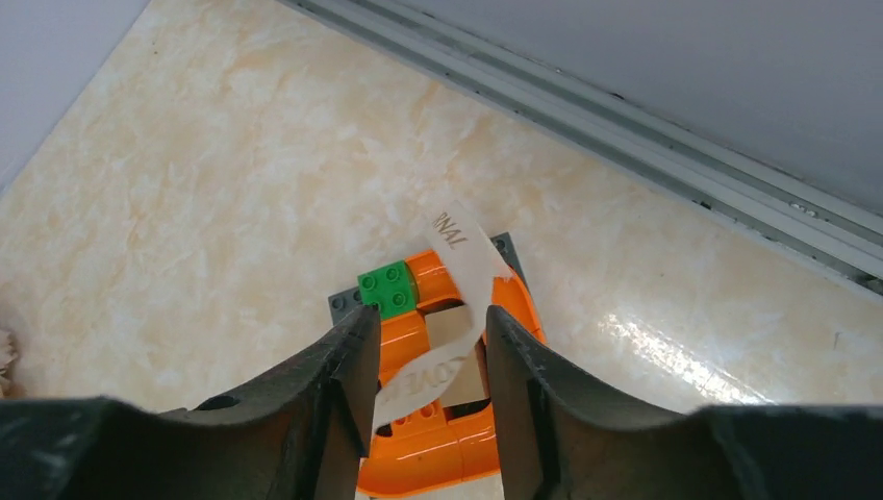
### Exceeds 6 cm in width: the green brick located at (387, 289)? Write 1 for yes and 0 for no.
0

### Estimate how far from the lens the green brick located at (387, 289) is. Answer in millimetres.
~270 mm

